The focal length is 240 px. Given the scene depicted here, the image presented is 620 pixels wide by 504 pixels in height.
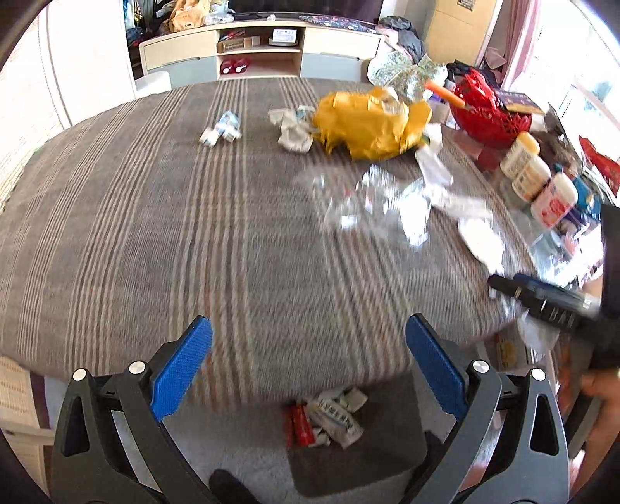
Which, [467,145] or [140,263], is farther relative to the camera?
[467,145]

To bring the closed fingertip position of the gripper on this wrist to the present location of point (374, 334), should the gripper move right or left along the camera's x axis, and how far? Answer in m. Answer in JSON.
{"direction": "right", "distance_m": 0.046}

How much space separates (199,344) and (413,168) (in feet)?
0.966

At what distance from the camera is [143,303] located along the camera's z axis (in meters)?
0.149

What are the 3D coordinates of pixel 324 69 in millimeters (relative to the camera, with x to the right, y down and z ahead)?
(87, -1096, 1154)

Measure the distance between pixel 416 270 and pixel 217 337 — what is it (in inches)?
6.61

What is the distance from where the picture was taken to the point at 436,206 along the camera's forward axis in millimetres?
239

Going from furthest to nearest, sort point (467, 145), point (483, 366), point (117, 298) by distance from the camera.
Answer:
point (467, 145) → point (117, 298) → point (483, 366)

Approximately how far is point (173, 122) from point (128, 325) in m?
0.297

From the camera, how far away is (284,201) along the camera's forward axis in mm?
216

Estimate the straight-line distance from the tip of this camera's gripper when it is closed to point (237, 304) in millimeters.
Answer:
60

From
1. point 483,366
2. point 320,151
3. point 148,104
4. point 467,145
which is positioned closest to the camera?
point 483,366

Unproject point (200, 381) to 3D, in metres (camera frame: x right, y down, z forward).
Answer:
(-0.073, 0.087, 0.128)

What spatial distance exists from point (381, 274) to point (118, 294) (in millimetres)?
220

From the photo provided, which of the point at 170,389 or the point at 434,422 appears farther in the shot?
the point at 434,422

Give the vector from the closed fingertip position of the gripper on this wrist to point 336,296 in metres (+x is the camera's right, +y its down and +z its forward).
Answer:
(0.019, -0.001, 0.043)

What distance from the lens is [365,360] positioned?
15.0 centimetres

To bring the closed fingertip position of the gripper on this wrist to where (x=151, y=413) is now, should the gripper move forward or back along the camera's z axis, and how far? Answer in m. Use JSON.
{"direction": "back", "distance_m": 0.087}

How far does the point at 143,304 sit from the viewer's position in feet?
0.485

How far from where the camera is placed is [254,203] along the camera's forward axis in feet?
0.692

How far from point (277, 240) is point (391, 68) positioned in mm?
1615

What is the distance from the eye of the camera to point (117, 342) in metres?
0.128

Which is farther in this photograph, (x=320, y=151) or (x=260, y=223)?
(x=320, y=151)

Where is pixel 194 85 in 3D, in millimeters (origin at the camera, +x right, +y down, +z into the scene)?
(-241, -340, 366)

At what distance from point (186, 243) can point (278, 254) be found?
80mm

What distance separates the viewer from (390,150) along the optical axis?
23.4 centimetres

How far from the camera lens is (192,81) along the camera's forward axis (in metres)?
1.055
